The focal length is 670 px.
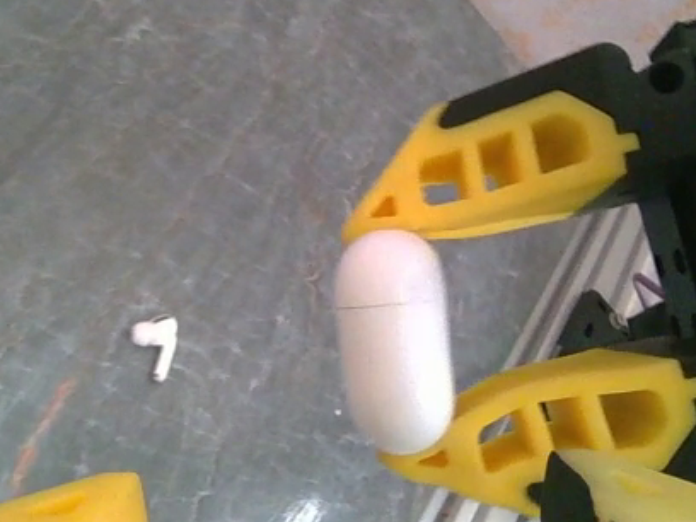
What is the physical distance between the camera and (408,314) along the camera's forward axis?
0.12 m

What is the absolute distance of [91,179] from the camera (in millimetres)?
360

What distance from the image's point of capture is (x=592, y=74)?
0.13m

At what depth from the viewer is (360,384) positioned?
0.411ft

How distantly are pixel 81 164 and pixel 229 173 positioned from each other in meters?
0.09

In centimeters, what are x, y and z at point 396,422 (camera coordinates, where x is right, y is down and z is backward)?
(0.9, 2.9, -12.4)

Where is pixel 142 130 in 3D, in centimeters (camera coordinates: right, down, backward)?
(-12.1, -7.7, -39.0)

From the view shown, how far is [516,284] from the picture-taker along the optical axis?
1.747 ft

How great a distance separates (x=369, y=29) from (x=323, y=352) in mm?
286

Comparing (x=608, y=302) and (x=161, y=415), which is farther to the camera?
(x=608, y=302)

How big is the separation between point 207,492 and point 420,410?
0.796ft

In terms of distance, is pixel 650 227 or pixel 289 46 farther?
pixel 289 46

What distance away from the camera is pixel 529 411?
0.434 ft

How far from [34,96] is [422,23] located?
0.36 metres

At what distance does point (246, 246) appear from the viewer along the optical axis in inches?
15.81

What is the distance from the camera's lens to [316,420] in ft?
1.26

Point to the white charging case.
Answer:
(393, 340)

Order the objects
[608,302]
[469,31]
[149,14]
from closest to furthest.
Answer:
[149,14] → [608,302] → [469,31]
